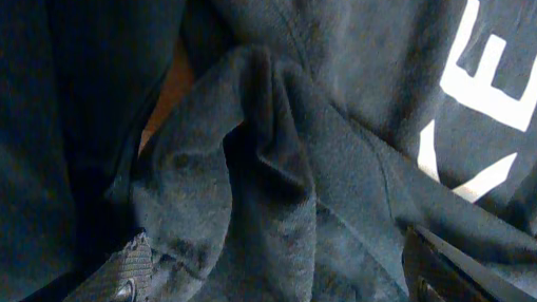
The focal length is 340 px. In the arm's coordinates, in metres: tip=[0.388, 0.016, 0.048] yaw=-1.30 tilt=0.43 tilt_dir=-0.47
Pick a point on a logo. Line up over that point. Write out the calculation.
Logo: at (490, 101)
Going straight down, the gripper lands at: (237, 182)
Offset right in the picture ≈ 0.143 m
Offset up in the picture ≈ 0.034 m
Picture right, in the arm's axes = (cos(yaw), sin(yaw)) = (cos(-1.30), sin(-1.30)) = (0.267, -0.964)
Picture up, in the arm's axes = (-sin(yaw), cos(yaw)) = (0.964, 0.267)
Move = offset right · picture right + offset up · picture up = 0.143 · (0.267, -0.964) + 0.034 · (0.964, 0.267) = (0.071, -0.129) m
Target = tip + move = (0.388, 0.016) + (0.071, -0.129) = (0.459, -0.113) m
Distance to move = √(0.071² + (-0.129)²) = 0.147 m
Lined up before moving (within 0.02 m)? 0.147 ≥ 0.02, so no
